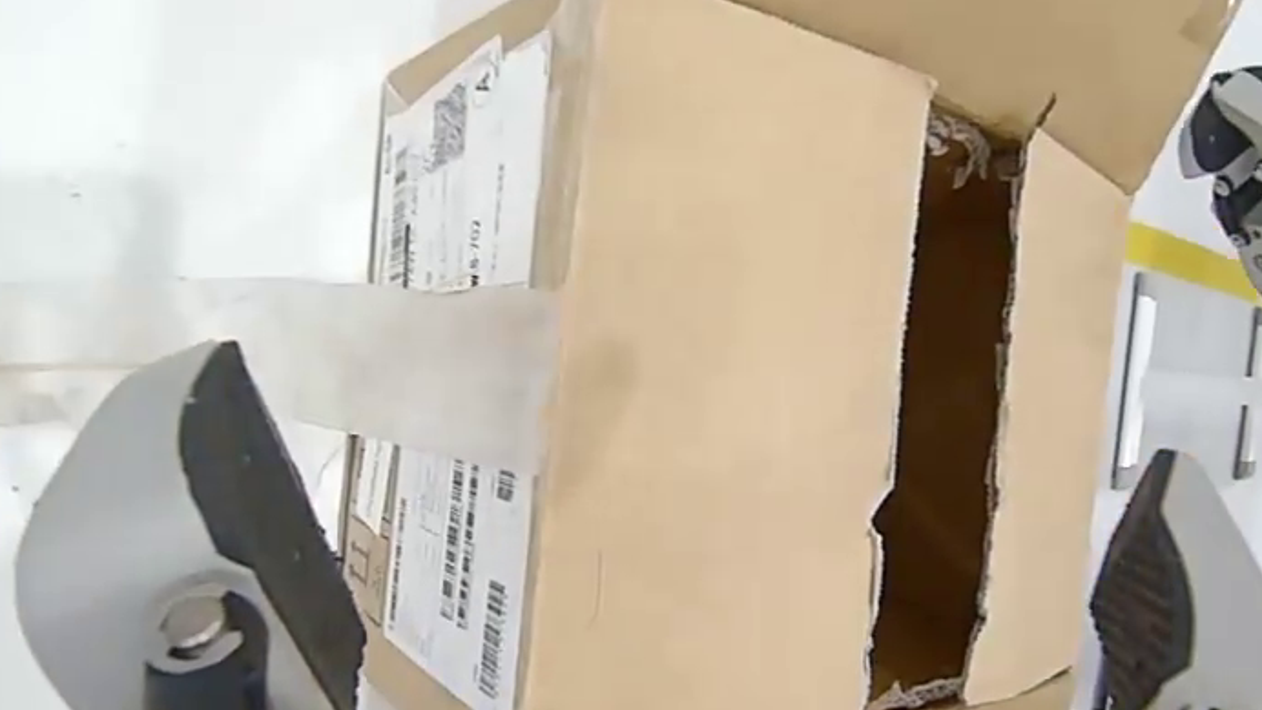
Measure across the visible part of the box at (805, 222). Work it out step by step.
Real size: about 33.2 cm
Edges: (384, 114), (1115, 303)
Size in the image = sqrt((1115 - 384)^2 + (303 - 114)^2) = 755 px
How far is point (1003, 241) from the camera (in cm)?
36.5
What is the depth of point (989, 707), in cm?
35.8
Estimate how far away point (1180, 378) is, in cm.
222.4
